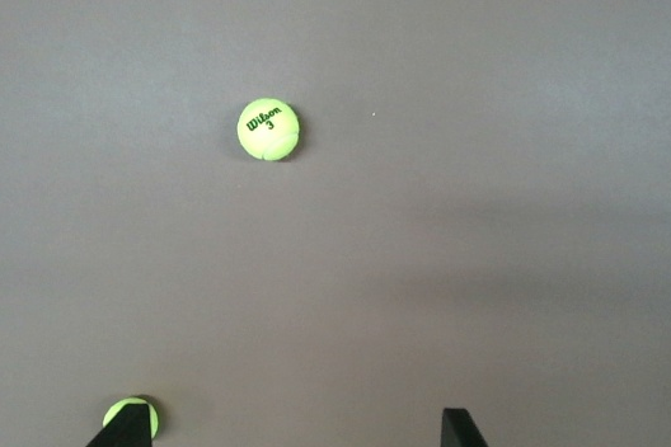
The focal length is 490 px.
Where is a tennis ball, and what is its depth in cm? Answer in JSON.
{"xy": [268, 122], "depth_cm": 54.3}
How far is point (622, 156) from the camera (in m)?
0.588
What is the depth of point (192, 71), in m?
0.584
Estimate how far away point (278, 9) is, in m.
0.567
